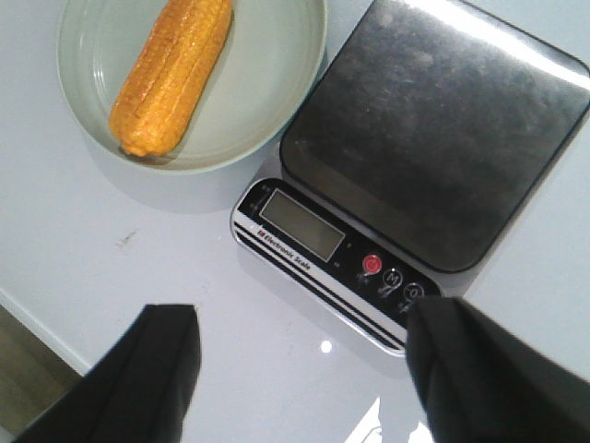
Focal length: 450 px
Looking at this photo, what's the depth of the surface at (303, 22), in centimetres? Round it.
approximately 32 centimeters
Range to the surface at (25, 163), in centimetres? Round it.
approximately 36 centimeters
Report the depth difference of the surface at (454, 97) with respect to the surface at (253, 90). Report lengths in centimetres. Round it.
approximately -6 centimeters
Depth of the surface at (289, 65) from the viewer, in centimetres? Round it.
approximately 32 centimeters
